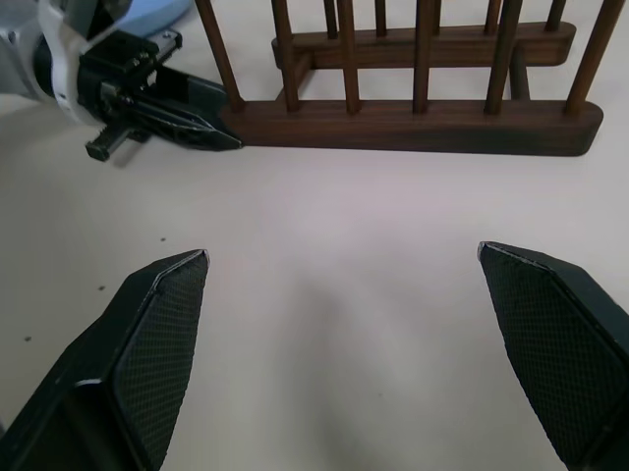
### What's the camera's distance to the rack at (413, 122)? Tell me briefly.
Looks like 21.2 centimetres.

### depth from camera for the spot at (302, 450)
Tell me briefly.
13.1 centimetres.

### Looking at this photo, what's the depth of the spot at (347, 128)? Tell me briefly.
The spot at (347, 128) sits about 22.5 centimetres away.

### How far is it from the spot at (347, 128) over to the rack at (413, 122)? Tell me briefly.
My estimate is 3.7 centimetres.

